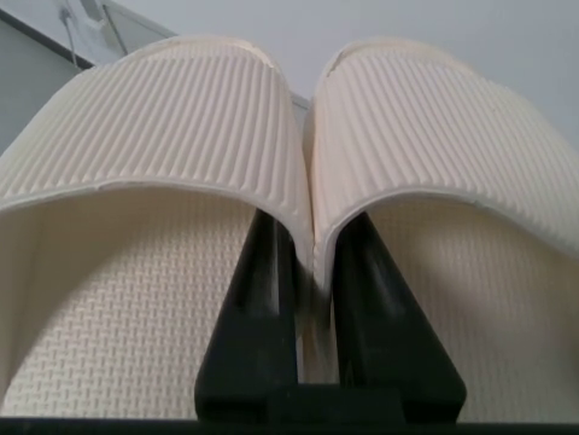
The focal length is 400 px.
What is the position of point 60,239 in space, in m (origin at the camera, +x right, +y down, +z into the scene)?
(-0.113, 0.011, 0.190)

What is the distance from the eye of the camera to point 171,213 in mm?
209

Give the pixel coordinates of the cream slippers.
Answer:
[174, 157]

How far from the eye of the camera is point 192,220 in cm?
21.0

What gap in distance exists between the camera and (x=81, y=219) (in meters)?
0.19

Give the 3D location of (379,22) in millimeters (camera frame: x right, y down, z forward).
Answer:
(95, -210, 424)

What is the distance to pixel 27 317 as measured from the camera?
6.72 inches

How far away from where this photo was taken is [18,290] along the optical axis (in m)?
0.18

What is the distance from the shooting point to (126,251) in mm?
201

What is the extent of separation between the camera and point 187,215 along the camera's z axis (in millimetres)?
210

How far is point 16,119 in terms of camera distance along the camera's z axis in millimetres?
1278
